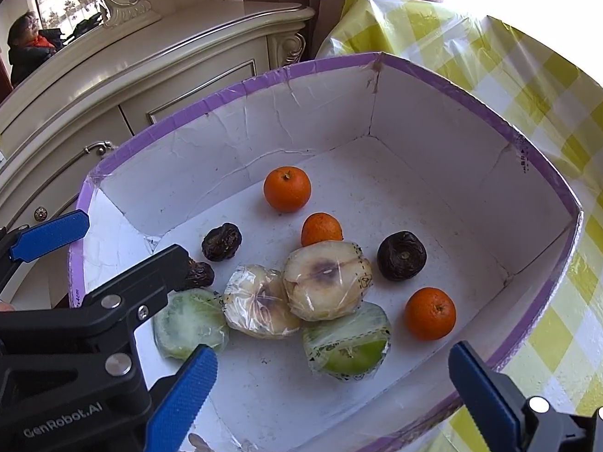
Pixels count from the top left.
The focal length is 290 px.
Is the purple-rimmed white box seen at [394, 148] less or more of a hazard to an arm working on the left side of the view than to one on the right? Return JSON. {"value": "less"}
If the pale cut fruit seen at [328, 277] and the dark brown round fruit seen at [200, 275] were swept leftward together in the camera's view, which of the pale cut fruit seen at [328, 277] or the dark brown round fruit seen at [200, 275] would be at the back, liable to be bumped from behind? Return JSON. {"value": "the pale cut fruit"}
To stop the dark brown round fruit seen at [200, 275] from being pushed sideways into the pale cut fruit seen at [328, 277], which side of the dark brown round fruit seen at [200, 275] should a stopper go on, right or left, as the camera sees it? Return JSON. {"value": "right"}
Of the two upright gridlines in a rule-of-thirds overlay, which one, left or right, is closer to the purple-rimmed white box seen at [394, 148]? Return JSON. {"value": "right"}
